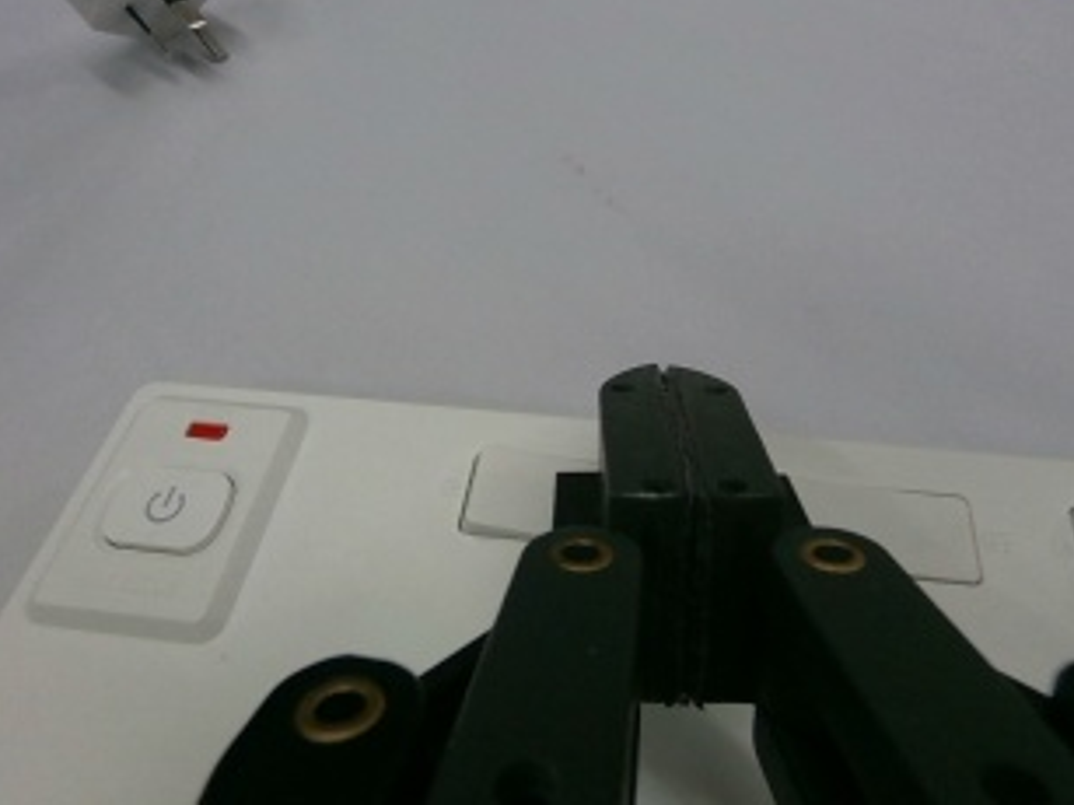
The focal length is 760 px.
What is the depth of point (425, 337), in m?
0.164
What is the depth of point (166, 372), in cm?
16.1
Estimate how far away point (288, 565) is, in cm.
10.7
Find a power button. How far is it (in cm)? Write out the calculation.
Location: (169, 505)
Opposite edges: (106, 512), (225, 512)
Size in the image = 225 − 106 = 119 px
Actual size ≈ 1.8 cm
Distance from the camera = focal length × actual size / size in the image = 760 × 1.8 / 119 = 11.5 cm
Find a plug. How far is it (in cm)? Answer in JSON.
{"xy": [120, 8], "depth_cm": 21.6}
